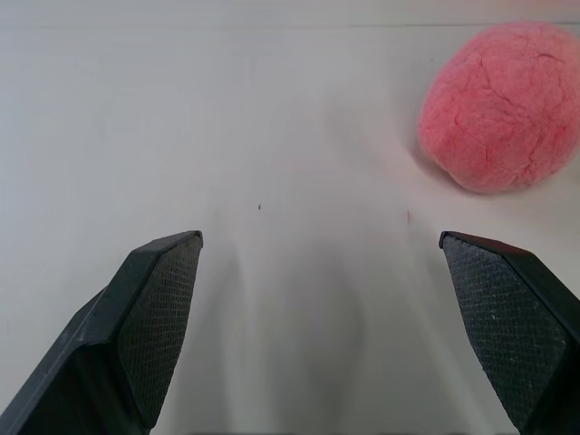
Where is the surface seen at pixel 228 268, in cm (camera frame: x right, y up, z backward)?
(-2.2, -1.8, -12.8)

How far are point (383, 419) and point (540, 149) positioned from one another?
109mm

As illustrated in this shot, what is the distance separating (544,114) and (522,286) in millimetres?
89

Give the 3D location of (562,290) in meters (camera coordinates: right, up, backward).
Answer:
(0.050, -0.013, -0.065)

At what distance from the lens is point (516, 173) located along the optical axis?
5.40 inches

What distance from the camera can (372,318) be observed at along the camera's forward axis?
0.116m

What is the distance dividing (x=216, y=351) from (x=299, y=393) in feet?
0.091

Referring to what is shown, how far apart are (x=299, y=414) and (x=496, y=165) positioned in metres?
0.112

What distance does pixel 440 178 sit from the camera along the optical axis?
159 millimetres

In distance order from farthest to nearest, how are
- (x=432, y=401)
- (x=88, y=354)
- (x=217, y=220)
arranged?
1. (x=217, y=220)
2. (x=432, y=401)
3. (x=88, y=354)

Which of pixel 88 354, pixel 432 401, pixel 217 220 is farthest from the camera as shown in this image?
pixel 217 220

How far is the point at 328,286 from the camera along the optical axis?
123mm

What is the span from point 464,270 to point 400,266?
3.9 centimetres

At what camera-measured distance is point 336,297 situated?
121 millimetres

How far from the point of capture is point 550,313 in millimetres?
60

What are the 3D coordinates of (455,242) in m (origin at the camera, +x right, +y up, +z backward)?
(0.044, -0.006, -0.094)

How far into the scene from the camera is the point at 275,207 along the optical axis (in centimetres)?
14.7

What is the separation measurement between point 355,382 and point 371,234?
0.181ft

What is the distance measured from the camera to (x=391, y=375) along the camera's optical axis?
0.104 meters

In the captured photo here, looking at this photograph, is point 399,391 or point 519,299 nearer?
point 519,299

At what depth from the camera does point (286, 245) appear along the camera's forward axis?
5.31 inches

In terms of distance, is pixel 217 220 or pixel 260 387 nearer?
pixel 260 387

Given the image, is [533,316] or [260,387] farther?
[260,387]
